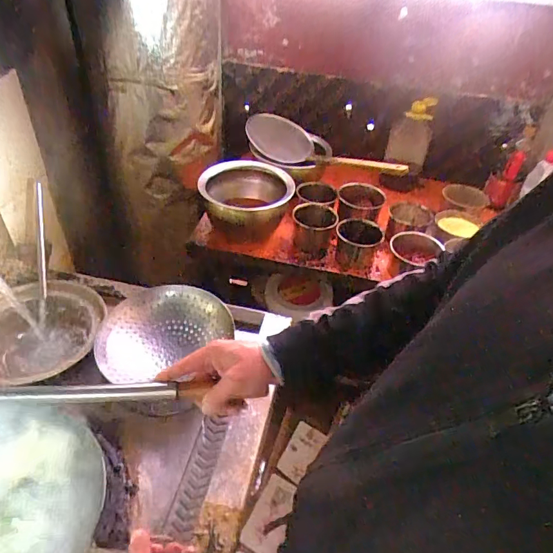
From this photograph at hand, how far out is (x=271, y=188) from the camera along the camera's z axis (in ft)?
4.691

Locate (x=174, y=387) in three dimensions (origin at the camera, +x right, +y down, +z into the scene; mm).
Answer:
(-128, 139, 542)

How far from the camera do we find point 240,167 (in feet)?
4.540

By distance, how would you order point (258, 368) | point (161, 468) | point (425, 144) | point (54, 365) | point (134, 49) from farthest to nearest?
point (425, 144)
point (134, 49)
point (54, 365)
point (161, 468)
point (258, 368)

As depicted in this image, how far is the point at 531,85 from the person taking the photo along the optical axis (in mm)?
1494

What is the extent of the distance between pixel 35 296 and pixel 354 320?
82.3 centimetres

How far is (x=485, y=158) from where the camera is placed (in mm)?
1644

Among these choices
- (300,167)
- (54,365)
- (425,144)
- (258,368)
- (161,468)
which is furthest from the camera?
(425,144)

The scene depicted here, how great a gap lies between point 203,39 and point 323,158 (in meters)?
0.504

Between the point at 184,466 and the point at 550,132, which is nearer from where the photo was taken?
the point at 184,466

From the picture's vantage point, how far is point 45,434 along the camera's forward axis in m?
0.746

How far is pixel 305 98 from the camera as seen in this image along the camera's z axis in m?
1.826

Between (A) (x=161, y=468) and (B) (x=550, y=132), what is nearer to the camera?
(A) (x=161, y=468)

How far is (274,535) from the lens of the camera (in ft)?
4.337

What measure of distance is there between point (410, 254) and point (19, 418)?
3.364 ft

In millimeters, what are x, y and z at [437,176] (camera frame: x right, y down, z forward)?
(619, -386, 1666)

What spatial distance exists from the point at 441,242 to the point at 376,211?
0.722ft

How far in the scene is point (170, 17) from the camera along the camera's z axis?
1.049m

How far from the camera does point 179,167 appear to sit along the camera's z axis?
1389 millimetres

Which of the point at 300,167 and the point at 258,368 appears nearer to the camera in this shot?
the point at 258,368

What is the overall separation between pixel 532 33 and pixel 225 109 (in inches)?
42.71

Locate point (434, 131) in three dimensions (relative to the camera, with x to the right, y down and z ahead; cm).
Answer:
(57.7, -53.0, 158.4)

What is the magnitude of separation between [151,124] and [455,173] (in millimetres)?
1130
